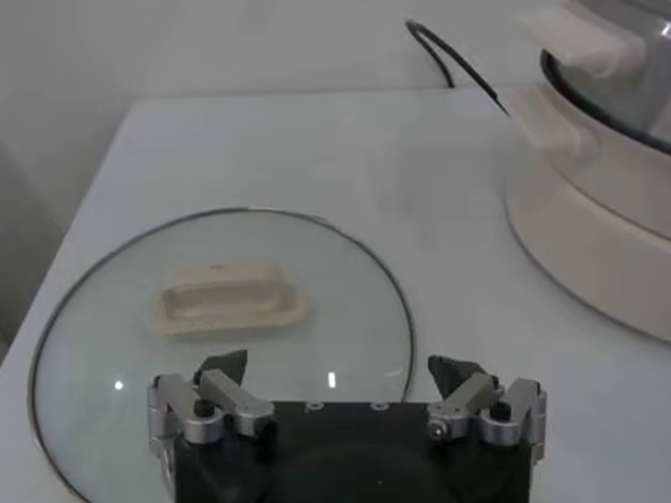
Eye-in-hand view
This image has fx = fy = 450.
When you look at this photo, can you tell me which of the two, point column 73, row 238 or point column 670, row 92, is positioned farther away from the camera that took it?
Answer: point column 73, row 238
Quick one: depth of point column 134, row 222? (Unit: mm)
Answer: 435mm
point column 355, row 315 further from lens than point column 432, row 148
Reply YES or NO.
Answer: NO
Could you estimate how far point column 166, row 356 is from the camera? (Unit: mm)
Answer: 326mm
